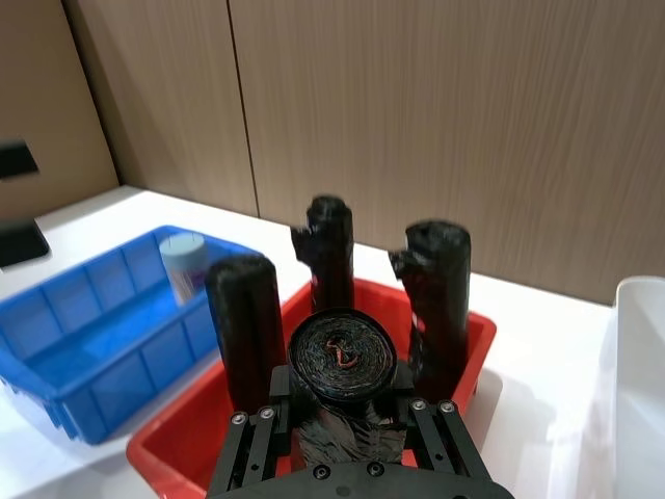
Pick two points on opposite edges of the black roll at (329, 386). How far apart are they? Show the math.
Real size: about 3.4 cm
Edge pixels: (291, 389), (392, 383)
Size in pixels = sqrt((392 - 291)^2 + (389 - 383)^2) = 101 px
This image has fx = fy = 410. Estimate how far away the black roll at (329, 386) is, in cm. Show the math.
Depth = focal length * real size / size in pixels = 410 * 3.4 / 101 = 13.8 cm
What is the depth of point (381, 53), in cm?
48.1
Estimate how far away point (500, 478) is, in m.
0.303
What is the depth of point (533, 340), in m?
0.430
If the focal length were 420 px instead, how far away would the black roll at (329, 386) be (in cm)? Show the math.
Depth = focal length * real size / size in pixels = 420 * 3.4 / 101 = 14.1 cm
